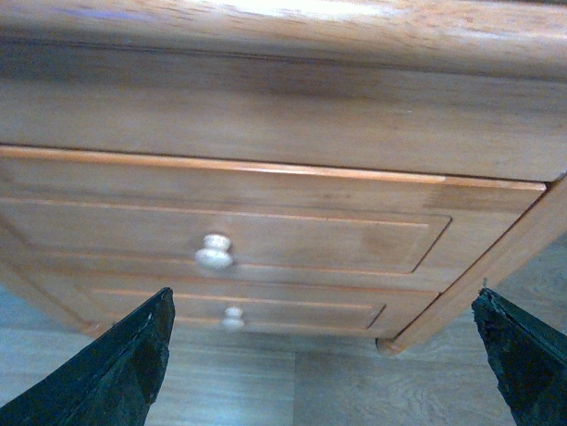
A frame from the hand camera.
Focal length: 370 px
(1) Which is closer to where the photo was taken from, the spot at (343,173) or the drawer at (296,231)?
[A] the drawer at (296,231)
[B] the spot at (343,173)
Solution: B
(2) Depth estimate for the spot at (6,144), please.
[A] 18.7 centimetres
[B] 9.5 centimetres
Solution: A
(3) I need the depth offset of the spot at (563,258) relative to the spot at (365,55), please.
[A] 78.8 centimetres
[B] 50.5 centimetres
Solution: B
(4) Estimate the true distance between the spot at (339,154) and the spot at (365,55).
[A] 9.1 centimetres
[B] 6.1 centimetres
Solution: B
(5) How far does the spot at (339,154) lie from the point of view of this shot?
[A] 10.8 centimetres
[B] 29.0 centimetres
[C] 17.7 centimetres
Solution: C
(6) I want to know how far the spot at (486,215) is from the camera.
[A] 41.1 centimetres
[B] 21.0 centimetres
[C] 10.8 centimetres
Solution: B
